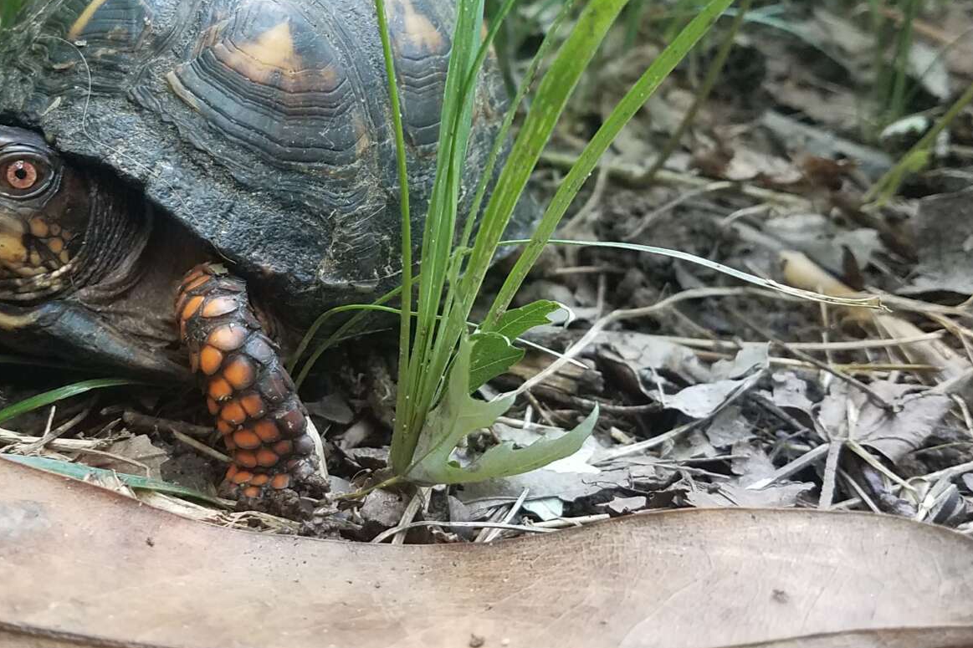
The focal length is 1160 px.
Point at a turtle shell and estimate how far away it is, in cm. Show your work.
Pixel: (248, 92)
Endpoints: (7, 30), (485, 160)
Size in the image = sqrt((485 - 7)^2 + (160 - 30)^2) = 495 px
Real size ≈ 12.7 cm
Distance from the camera = focal length * real size / size in the image = 1160 * 12.7 / 495 = 29.8 cm
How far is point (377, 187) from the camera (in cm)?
30.4
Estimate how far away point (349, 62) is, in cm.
30.8
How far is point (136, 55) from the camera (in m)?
0.29
